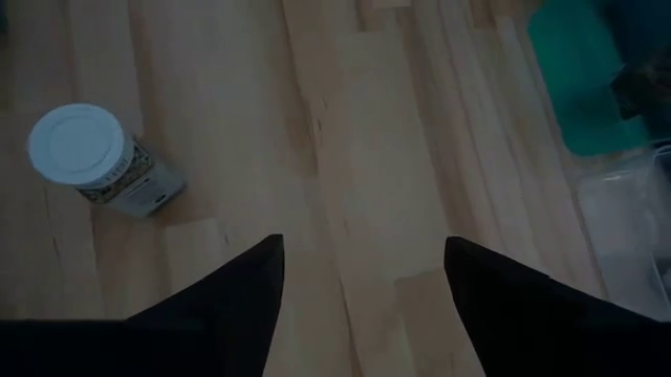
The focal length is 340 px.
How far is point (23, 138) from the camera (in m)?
0.267
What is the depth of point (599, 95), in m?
0.317
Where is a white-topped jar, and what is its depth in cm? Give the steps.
Location: (87, 155)
Edge pixels: (78, 190), (129, 133)
Span in the image = sqrt((129 - 78)^2 + (190 - 133)^2) = 76 px
Actual span ≈ 3.9 cm
Distance from the camera = focal length * actual span / span in the image = 340 * 3.9 / 76 = 17.4 cm
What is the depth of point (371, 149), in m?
0.321
